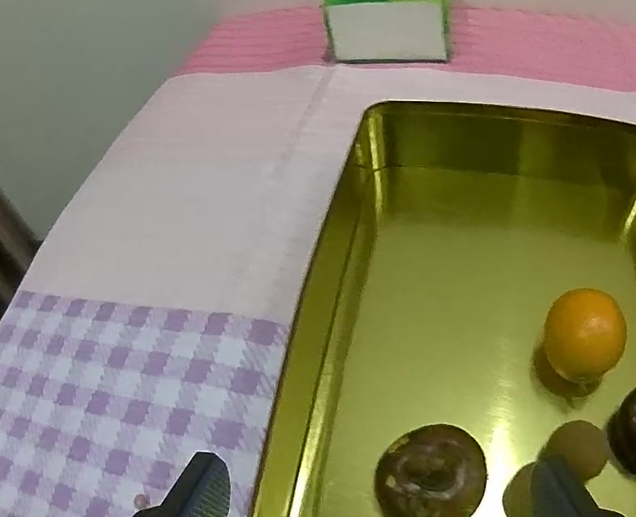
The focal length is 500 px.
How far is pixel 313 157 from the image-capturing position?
312 millimetres

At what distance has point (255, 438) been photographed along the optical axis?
200 mm

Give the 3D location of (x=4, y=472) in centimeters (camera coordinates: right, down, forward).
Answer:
(-17.3, 10.5, 21.0)

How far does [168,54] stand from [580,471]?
0.614 metres

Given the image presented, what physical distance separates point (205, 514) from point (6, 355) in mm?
239

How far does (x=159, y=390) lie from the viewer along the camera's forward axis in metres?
0.224

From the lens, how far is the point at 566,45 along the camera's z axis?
0.371 meters

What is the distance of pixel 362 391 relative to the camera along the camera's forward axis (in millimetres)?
205

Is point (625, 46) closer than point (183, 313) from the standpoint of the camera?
No

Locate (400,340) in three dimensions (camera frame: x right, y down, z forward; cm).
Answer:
(3.7, 3.6, 21.8)

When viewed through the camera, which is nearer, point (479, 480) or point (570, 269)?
point (479, 480)

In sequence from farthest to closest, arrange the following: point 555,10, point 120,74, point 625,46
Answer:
point 120,74 > point 555,10 > point 625,46

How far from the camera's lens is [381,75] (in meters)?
0.368

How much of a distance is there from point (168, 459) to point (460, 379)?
133mm

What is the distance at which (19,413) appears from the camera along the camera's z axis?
23.2cm

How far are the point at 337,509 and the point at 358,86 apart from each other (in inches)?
11.66

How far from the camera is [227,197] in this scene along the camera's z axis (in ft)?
0.991
